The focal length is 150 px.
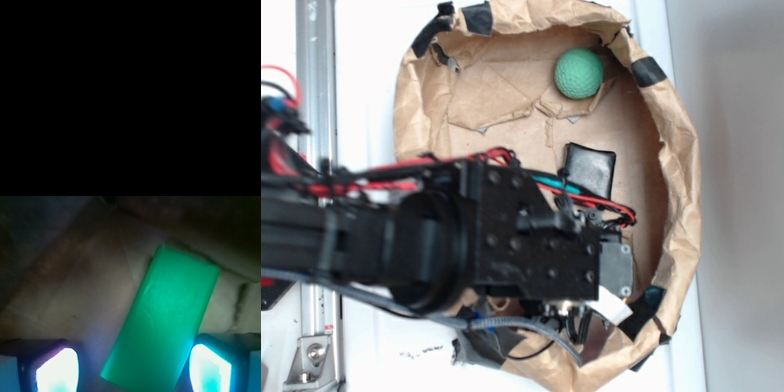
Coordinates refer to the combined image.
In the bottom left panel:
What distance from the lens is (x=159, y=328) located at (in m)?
0.08

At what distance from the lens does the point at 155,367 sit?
7.9 cm

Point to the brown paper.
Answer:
[77, 291]

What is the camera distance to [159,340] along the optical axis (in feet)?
0.27

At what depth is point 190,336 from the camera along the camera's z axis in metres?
0.08

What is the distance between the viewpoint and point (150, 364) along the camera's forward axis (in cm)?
8.0
